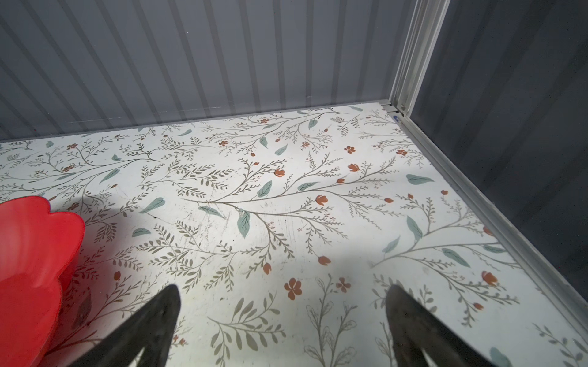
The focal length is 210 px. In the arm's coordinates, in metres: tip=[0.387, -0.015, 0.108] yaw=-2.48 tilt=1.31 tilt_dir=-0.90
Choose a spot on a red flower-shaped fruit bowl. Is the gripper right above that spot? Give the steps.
Red flower-shaped fruit bowl: pixel (41, 237)
Going straight down, the gripper lands at: (288, 349)
Gap right in the picture ≈ -0.253 m
Gap up in the picture ≈ 0.088 m
Picture right, in the arm's axes = (cos(yaw), sin(yaw)) = (cos(-2.48), sin(-2.48)) = (-0.789, -0.614)
Picture up, in the arm's axes = (-sin(yaw), cos(yaw)) = (0.614, -0.789)
Move = gap right × picture right + gap up × picture up = -0.253 × (-0.789, -0.614) + 0.088 × (0.614, -0.789) = (0.254, 0.086) m
Goal = tip + move = (0.387, -0.015) + (0.254, 0.086) = (0.641, 0.071) m
Distance to move = √(0.254² + 0.086²) = 0.268 m
Lined up (within 0.02 m)? 0.268 ≥ 0.02, so no
